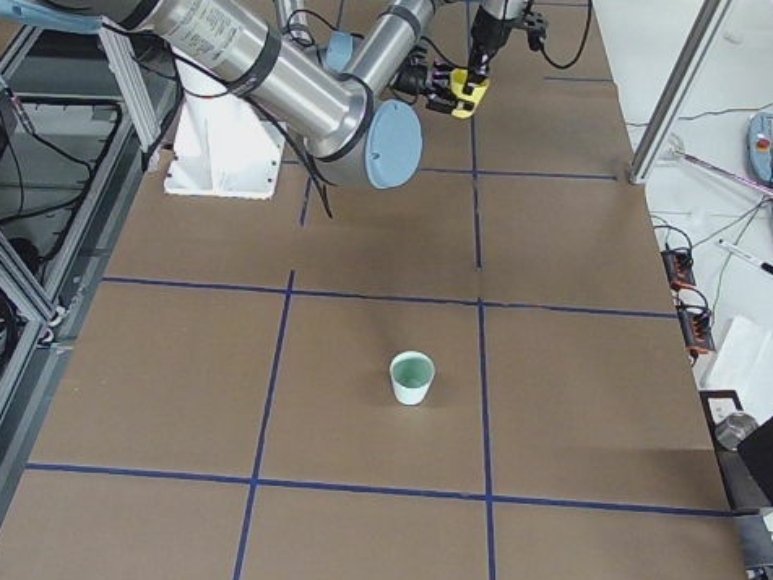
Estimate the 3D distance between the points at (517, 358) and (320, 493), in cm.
45.5
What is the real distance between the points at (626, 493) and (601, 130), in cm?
97.1
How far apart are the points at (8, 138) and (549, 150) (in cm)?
230.7
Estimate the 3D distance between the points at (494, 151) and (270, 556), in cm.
108.0
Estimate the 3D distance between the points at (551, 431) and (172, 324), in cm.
75.9
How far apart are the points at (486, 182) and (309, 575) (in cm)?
96.4
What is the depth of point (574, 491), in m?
1.016
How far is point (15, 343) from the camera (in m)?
2.039
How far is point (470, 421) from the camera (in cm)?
108.6
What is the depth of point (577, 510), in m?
0.993
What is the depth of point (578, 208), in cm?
139.8
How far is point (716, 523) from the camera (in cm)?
97.9
